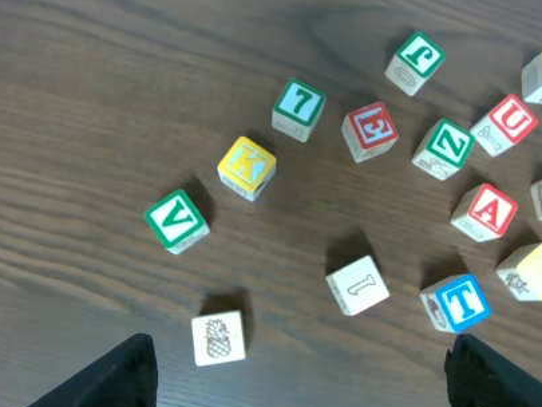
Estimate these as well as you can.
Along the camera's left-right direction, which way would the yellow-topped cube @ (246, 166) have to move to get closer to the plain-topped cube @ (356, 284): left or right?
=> right
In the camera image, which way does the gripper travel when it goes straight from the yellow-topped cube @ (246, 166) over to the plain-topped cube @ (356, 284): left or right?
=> right
